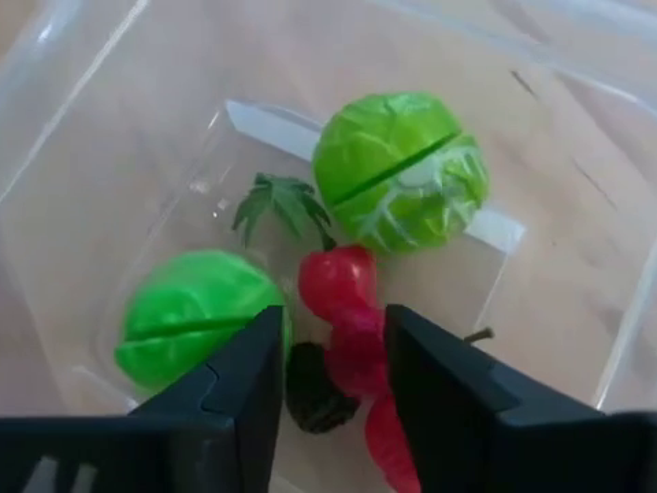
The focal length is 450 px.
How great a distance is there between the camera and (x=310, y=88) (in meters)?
0.182

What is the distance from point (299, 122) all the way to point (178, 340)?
0.102m

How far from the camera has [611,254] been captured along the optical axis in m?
0.161

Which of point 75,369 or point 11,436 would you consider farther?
point 75,369

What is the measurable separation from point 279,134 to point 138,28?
0.087 m

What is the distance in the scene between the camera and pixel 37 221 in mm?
171

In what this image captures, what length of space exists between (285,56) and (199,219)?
3.10 inches

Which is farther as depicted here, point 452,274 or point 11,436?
point 452,274

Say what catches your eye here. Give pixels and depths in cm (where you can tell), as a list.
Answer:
- clear tupperware (616, 206)
- dark berry (316, 392): 13.0 cm

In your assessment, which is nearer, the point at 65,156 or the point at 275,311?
the point at 275,311

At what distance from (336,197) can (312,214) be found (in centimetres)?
2.8

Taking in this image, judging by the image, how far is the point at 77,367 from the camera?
15.6 cm

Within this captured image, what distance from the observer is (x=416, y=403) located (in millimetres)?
85

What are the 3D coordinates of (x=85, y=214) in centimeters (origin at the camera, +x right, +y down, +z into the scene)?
(-9.8, -1.3, 17.1)

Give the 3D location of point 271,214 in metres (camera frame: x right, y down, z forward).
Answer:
(-0.022, -0.012, 0.166)

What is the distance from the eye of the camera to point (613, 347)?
0.152 m

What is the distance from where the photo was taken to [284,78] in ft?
0.602

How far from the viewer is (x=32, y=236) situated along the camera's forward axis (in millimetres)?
169
